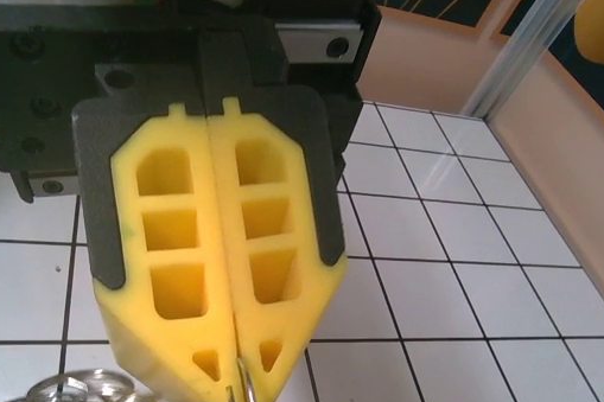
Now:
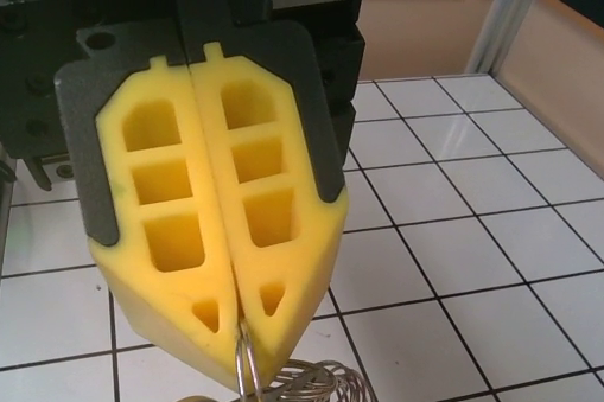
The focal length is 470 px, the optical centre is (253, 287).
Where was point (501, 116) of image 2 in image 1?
[488, 165]
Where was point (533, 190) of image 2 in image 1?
[506, 246]
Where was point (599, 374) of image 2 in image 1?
out of view
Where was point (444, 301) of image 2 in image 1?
[407, 345]
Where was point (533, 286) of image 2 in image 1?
[491, 343]
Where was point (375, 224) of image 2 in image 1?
[354, 253]
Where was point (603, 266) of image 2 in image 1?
[557, 334]
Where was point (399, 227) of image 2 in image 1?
[375, 260]
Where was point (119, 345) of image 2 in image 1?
[70, 337]
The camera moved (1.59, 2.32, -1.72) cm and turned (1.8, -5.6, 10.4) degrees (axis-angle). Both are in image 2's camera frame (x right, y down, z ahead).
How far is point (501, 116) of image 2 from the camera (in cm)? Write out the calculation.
Match in image 1: (488, 165)
Lens distortion: small
Corrected for the turn = (488, 165) rotated by (-1.8, 5.6, -10.4) degrees = (519, 128)
Disparity in x = 519 − 501 = 18 px
Pixels from centre = 519 − 253 = 266 px
Depth = (focal length × move right − pixels from centre × move ahead) ÷ disparity = (470 × 1.59 − 266 × (-1.72)) ÷ 18 = (747.3 − (-457.52)) ÷ 18 = 1204.82 ÷ 18 = 66.9 cm
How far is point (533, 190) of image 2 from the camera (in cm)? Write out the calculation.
Match in image 1: (506, 246)
Lens distortion: small
Corrected for the turn = (506, 246) rotated by (-1.8, 5.6, -10.4) degrees = (556, 207)
Disparity in x = 556 − 533 = 23 px
Pixels from centre = 556 − 253 = 303 px
Depth = (focal length × move right − pixels from centre × move ahead) ÷ disparity = (470 × 1.59 − 303 × (-1.72)) ÷ 23 = (747.3 − (-521.16)) ÷ 23 = 1268.46 ÷ 23 = 55.2 cm
